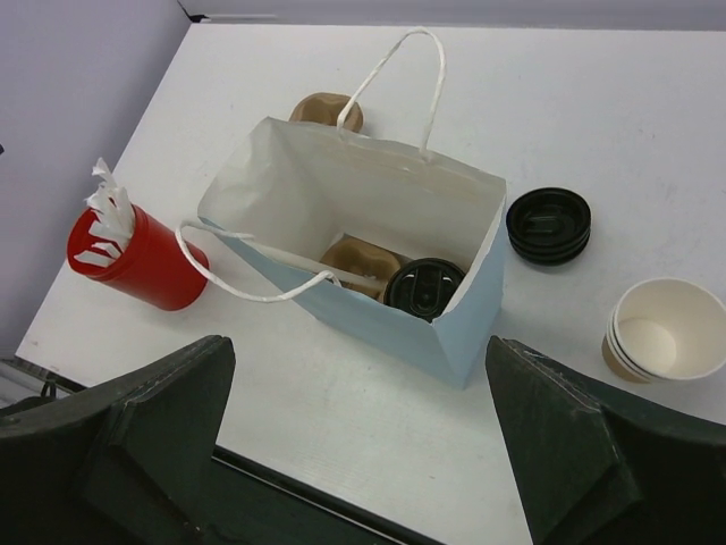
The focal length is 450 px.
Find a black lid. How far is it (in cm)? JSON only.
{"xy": [423, 287], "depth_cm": 43.7}
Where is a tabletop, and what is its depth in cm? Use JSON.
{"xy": [681, 147], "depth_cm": 53.7}
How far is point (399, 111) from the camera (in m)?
0.68
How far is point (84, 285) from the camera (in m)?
0.72
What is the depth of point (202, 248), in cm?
68.6
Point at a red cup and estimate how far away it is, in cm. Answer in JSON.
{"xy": [145, 270], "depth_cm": 55.6}
